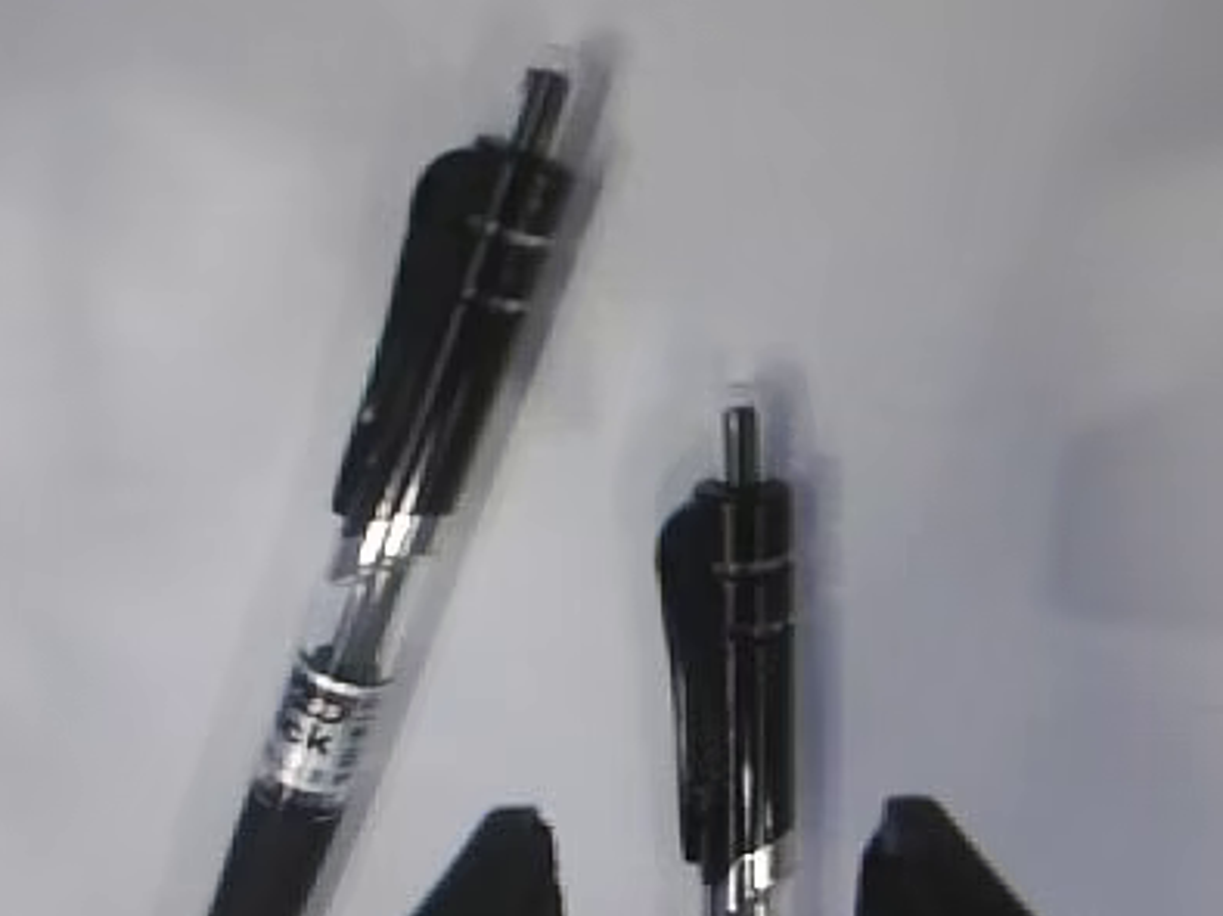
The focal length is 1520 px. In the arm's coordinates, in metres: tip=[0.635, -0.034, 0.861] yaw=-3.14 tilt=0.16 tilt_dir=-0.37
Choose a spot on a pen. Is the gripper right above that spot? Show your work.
Pen: pixel (488, 200)
Spot straight below the gripper: (757, 577)
Gap right in the image ≈ -0.030 m
Gap up in the image ≈ 0.041 m
Image right, in the arm's axes = (cos(yaw), sin(yaw)) = (cos(-3.14), sin(-3.14)) = (-1.000, -0.002)
Image up, in the arm's axes = (-sin(yaw), cos(yaw)) = (0.002, -1.000)
Move = gap right * image right + gap up * image up = -0.030 * (-1.000, -0.002) + 0.041 * (0.002, -1.000) = (0.030, -0.041) m
New position = tip + move = (0.635, -0.034) + (0.030, -0.041) = (0.665, -0.075) m
Distance to move = sqrt(0.030^2 + (-0.041)^2) = 0.051 m
Lined up (within 0.02 m)? 0.051 >= 0.02, so no
